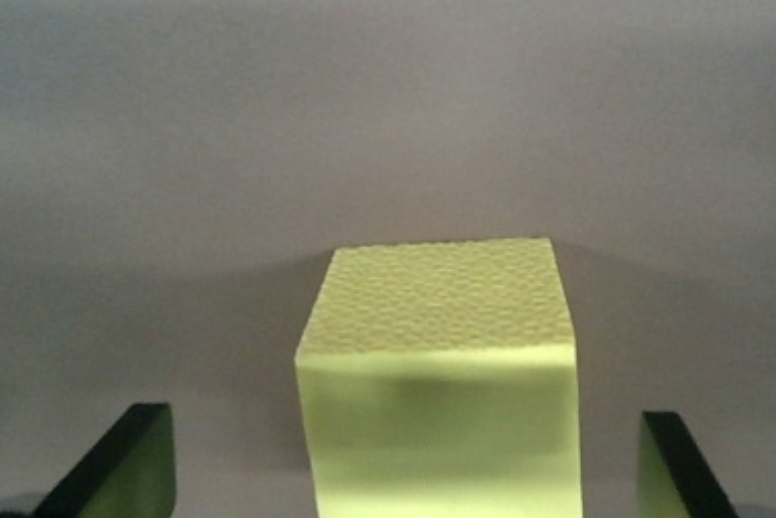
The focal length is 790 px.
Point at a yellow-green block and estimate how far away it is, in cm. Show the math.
Position in the image: (447, 412)
Edge pixels: (302, 425), (579, 412)
Apparent size = sqrt((579 - 302)^2 + (425 - 412)^2) = 277 px
True size ≈ 5.8 cm
Distance from the camera = focal length * true size / apparent size = 790 * 5.8 / 277 = 16.5 cm
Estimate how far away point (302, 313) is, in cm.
22.3
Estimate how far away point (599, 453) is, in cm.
23.5
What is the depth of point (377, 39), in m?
0.200
